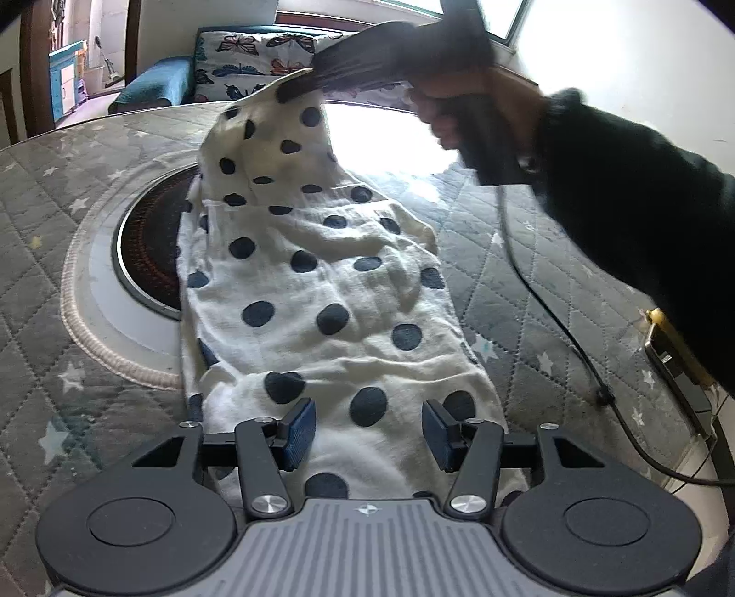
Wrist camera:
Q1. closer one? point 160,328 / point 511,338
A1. point 160,328

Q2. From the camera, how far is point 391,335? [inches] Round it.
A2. about 8 in

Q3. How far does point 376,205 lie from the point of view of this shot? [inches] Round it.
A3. about 12 in

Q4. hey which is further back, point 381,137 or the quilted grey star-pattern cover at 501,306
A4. point 381,137

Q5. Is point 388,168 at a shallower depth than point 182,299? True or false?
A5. false

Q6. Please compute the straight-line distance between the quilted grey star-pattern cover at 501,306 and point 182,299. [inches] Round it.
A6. about 10 in

